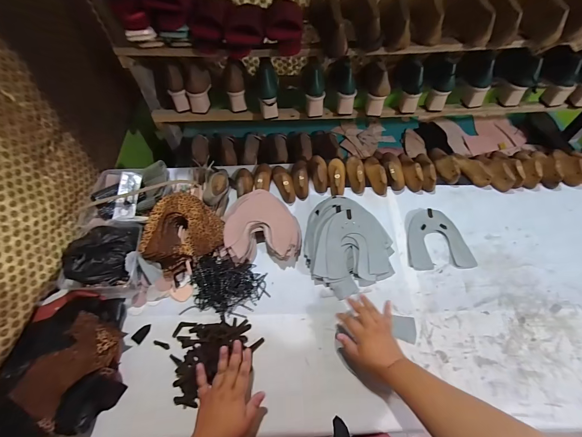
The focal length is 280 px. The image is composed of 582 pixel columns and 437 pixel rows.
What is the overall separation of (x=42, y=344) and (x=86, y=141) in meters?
0.55

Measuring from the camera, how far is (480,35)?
67.1 cm

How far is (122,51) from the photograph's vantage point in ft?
2.31

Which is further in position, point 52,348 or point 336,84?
point 336,84

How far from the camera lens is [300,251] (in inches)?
28.97

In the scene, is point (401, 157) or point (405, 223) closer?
point (405, 223)

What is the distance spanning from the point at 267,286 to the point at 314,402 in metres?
0.26

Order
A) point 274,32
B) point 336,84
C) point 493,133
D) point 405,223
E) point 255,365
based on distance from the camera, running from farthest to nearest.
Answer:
point 493,133 > point 336,84 > point 405,223 > point 274,32 > point 255,365

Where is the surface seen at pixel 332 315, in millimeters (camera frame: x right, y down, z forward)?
(93, 217, 632)

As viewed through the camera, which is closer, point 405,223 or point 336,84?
point 405,223

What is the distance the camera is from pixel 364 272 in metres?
0.67

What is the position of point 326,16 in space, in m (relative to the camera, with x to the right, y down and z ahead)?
(0.082, -0.467, 0.655)

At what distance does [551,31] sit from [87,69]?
123.8 centimetres

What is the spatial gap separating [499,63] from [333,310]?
0.87 metres

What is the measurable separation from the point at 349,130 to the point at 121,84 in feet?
2.93

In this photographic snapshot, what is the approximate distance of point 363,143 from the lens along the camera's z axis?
1145 millimetres

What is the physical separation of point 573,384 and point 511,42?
76.4cm

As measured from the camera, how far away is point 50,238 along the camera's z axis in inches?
27.26

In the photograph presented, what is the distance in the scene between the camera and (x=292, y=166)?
88.1 centimetres

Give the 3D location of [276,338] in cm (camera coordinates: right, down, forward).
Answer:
(-3.2, 26.2, 61.8)

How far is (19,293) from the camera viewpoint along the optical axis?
609 mm

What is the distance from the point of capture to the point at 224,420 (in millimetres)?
472

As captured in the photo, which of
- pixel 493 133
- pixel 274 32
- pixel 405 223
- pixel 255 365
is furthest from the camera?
pixel 493 133
